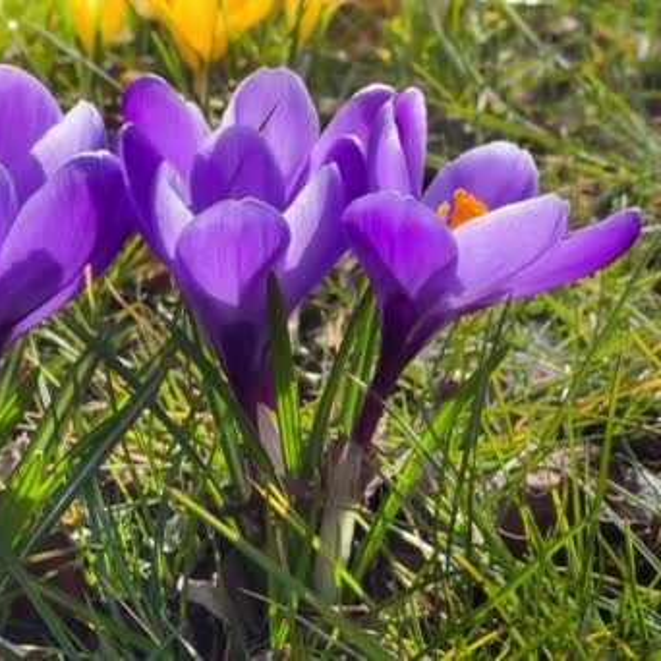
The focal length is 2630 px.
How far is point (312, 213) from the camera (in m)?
0.442
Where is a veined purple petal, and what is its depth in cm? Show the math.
Position in the image: (232, 285)
Edge pixels: (229, 201), (248, 412)
Apparent span = √((248 − 229)² + (412 − 201)²) = 212 px
Actual span ≈ 3.6 cm
Depth = focal length × actual span / apparent span = 2630 × 3.6 / 212 = 44.7 cm
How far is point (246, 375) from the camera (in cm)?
45.9
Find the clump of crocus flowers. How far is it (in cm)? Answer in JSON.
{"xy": [58, 219], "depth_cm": 43.0}
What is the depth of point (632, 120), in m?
0.715
